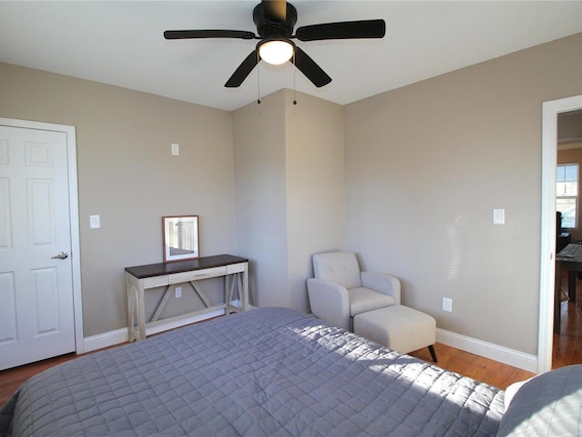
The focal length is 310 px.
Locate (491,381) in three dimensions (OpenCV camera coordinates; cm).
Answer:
(153, 124, 239)

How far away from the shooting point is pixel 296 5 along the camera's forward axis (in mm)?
1877

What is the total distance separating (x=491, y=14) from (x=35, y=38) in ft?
10.2

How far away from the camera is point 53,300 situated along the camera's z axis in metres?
2.73

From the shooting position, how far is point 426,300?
314cm

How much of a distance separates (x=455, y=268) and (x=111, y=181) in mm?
3416

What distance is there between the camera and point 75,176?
110 inches

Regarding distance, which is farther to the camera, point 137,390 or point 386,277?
point 386,277

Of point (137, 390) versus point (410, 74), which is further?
point (410, 74)

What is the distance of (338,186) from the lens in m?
3.77

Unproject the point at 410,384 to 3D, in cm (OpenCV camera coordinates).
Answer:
(50, 69, 130)

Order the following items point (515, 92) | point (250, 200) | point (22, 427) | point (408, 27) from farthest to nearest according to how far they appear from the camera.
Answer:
point (250, 200) > point (515, 92) > point (408, 27) > point (22, 427)

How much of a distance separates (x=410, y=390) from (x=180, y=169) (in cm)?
309

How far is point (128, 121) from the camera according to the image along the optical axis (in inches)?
122

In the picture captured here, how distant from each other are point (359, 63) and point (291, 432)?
2.67 meters

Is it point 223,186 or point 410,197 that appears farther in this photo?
point 223,186

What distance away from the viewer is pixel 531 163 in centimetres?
248

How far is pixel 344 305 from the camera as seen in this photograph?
109 inches

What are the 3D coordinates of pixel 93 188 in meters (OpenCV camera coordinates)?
(-1.88, -0.29, 2.91)

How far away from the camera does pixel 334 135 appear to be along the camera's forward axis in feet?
12.2

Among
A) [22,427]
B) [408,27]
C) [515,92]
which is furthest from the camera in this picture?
[515,92]

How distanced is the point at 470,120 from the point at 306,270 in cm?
213

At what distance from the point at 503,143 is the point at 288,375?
8.36ft
